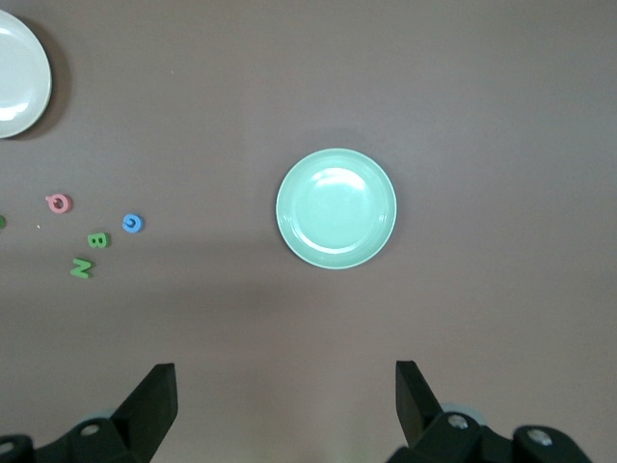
Need depth of the point at [49, 329] from the camera.
A) 139.2 centimeters
B) 31.7 centimeters
C) 15.1 centimeters
D) 66.4 centimeters
=> D)
Need depth of the point at [541, 246] from the camera.
A) 64.2 centimeters
B) 118.5 centimeters
C) 218.6 centimeters
D) 34.8 centimeters
=> A)
Need depth of the point at [257, 294] from the camera.
A) 132.0 centimeters
B) 65.6 centimeters
C) 265.8 centimeters
=> B)
Need depth of the point at [6, 327] from the camera.
A) 66.4 centimeters
B) 7.0 centimeters
C) 14.8 centimeters
D) 31.4 centimeters
=> A)
Need depth of the point at [489, 203] from the camera.
A) 106.7 centimeters
B) 63.3 centimeters
=> B)
Need depth of the point at [219, 332] from the camera.
A) 66.4 centimeters
B) 137.0 centimeters
=> A)
From this vantage point, how far off is the point at [171, 405]?
A) 14.4 centimeters
B) 32.0 centimeters
C) 21.5 centimeters
=> A)
